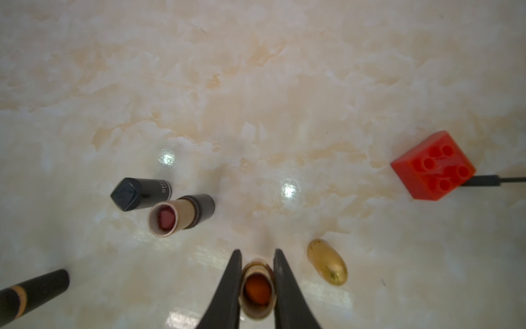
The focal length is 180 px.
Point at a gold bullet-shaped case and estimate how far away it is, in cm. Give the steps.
Pixel: (327, 262)
Endpoints: (311, 240), (344, 284)
Size in pixels = sqrt((344 - 311)^2 + (284 - 240)^2) = 55 px
Physical size ≈ 3.6 cm
Depth = focal length * physical size / size in pixels = 180 * 3.6 / 55 = 11.8 cm
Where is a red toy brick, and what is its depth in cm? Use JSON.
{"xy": [432, 165], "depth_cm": 13.1}
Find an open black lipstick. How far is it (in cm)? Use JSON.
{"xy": [182, 214], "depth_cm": 9.9}
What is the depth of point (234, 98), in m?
0.168
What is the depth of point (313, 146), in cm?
15.8
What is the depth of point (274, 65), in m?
0.171
